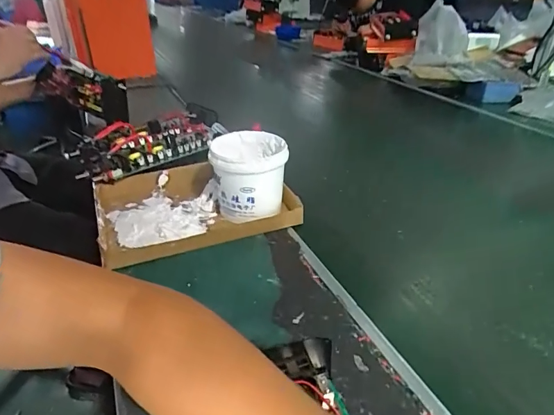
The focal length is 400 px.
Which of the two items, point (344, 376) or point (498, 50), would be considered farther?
point (498, 50)

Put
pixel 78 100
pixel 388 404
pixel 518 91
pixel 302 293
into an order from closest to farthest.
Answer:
pixel 388 404
pixel 302 293
pixel 78 100
pixel 518 91

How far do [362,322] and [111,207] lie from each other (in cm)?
48.2

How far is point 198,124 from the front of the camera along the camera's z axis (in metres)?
0.893

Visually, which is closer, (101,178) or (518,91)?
(101,178)

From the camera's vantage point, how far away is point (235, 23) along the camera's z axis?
8.680 ft

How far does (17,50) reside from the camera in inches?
32.55

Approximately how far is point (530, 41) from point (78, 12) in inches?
64.17

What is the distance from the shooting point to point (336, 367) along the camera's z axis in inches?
17.07

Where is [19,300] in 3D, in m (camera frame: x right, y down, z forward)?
(-0.166, 0.060, 0.261)

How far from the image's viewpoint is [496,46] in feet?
5.157

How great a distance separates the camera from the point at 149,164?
0.754 meters

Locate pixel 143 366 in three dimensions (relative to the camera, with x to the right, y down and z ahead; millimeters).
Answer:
(-96, 114, 289)

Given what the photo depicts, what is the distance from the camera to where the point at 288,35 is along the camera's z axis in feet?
7.256

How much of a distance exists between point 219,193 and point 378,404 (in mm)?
391

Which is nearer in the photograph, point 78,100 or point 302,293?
point 302,293

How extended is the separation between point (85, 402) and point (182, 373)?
43.06 inches

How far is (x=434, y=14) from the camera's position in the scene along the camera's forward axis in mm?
1572

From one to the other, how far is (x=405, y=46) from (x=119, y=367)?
163.2cm

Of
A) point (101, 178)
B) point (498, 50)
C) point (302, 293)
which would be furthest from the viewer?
point (498, 50)

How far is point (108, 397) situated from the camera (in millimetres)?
1151

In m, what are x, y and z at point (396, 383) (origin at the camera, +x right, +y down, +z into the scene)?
(0.122, 0.181, 0.414)

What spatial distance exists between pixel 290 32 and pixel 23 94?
1.495m
